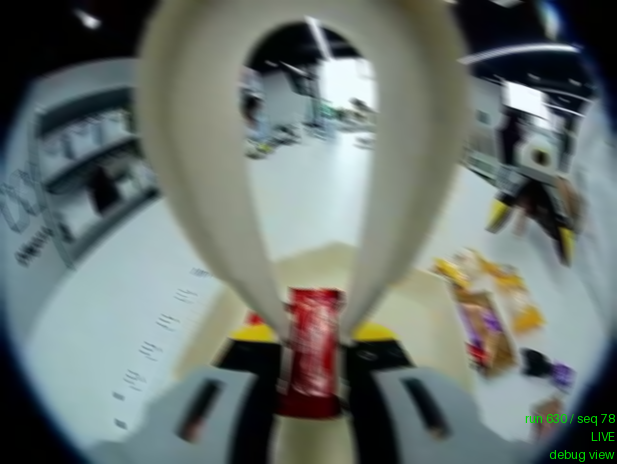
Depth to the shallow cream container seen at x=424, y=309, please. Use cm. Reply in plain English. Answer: Close to 14.4 centimeters.
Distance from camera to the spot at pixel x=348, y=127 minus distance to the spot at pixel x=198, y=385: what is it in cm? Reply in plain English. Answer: The spot at pixel x=348, y=127 sits 277.7 centimeters further back.
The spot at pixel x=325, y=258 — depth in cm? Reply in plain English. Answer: The depth is 20.1 centimeters.
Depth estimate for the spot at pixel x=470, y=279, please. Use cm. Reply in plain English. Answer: Its depth is about 16.4 centimeters.
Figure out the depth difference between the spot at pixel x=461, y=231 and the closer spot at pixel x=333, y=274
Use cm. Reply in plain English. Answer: 4.7 centimeters.
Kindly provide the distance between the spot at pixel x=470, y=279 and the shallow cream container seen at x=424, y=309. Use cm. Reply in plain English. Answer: Roughly 7.7 centimeters.
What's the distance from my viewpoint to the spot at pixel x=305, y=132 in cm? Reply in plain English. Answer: Roughly 111.9 centimeters from the viewpoint.
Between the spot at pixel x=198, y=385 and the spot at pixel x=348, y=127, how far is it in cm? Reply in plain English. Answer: Close to 329.0 centimeters.
